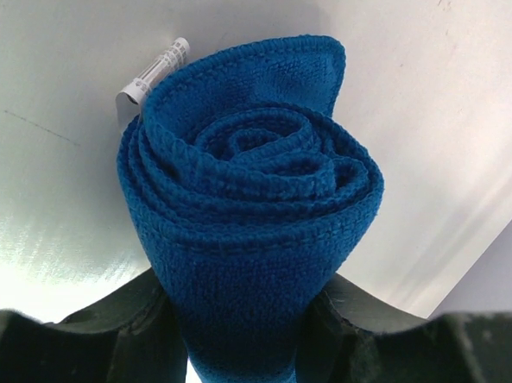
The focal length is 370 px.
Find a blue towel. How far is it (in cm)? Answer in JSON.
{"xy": [248, 216], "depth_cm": 7.8}
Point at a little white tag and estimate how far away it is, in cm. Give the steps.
Position in the image: (156, 73)
Opposite edges: (117, 115), (186, 40)
Apparent size = √((186 - 117)² + (115 - 40)²) = 102 px
Real size ≈ 2.9 cm
Depth = focal length × real size / apparent size = 370 × 2.9 / 102 = 10.5 cm
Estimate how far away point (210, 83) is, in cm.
10.2
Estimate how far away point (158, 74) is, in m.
0.10
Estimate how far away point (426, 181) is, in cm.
28.5
